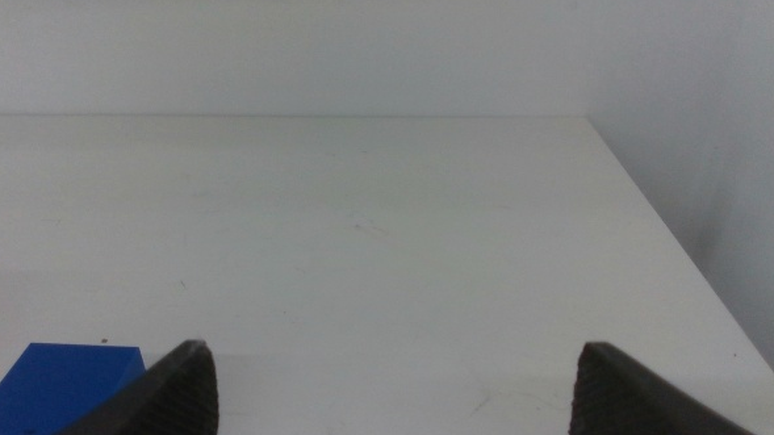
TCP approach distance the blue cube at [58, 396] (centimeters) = 10
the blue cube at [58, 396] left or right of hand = left
